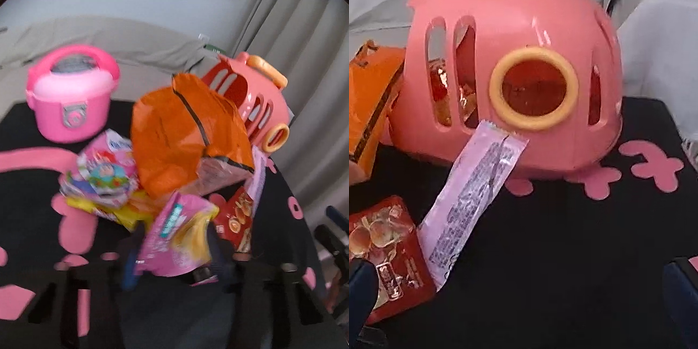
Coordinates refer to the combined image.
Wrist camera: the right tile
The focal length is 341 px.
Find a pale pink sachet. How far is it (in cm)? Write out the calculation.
Location: (478, 197)
Edges: (440, 191), (481, 215)
Span in the image = sqrt((481 - 440)^2 + (215 - 191)^2) = 48 px
Physical span: about 3.0 cm
Depth = focal length * physical span / span in the image = 341 * 3.0 / 48 = 21.3 cm
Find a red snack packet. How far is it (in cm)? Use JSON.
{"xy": [379, 252], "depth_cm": 18.4}
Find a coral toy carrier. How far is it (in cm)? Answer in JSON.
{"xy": [517, 76], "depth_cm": 21.6}
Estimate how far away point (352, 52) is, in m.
0.879
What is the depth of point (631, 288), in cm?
19.4
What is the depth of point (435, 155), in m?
0.268
